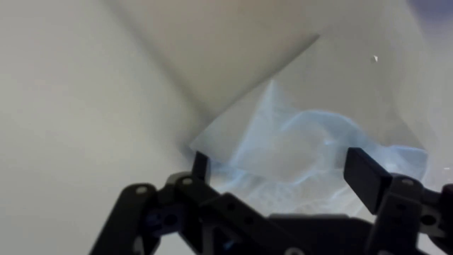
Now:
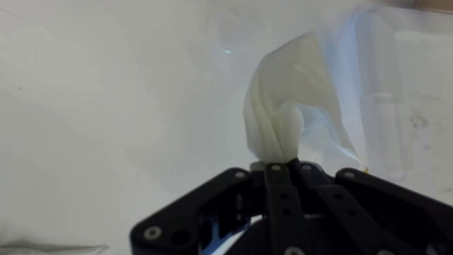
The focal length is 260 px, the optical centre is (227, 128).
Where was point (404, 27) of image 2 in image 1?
out of view
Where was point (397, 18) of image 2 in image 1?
out of view
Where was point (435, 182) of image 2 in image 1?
out of view
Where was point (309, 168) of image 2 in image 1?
on the gripper
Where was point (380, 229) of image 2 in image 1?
on the gripper
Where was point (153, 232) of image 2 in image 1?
on the gripper
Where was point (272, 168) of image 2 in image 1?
on the gripper
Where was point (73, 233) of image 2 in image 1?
out of view
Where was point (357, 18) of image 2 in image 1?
out of view
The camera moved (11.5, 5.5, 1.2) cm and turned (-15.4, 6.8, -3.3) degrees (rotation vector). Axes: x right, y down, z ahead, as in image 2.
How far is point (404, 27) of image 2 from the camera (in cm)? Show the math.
Match in image 1: out of view, so can't triangulate
Depth: about 21.6 cm
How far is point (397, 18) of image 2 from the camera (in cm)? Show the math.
Match in image 1: out of view, so can't triangulate
Depth: about 21.4 cm
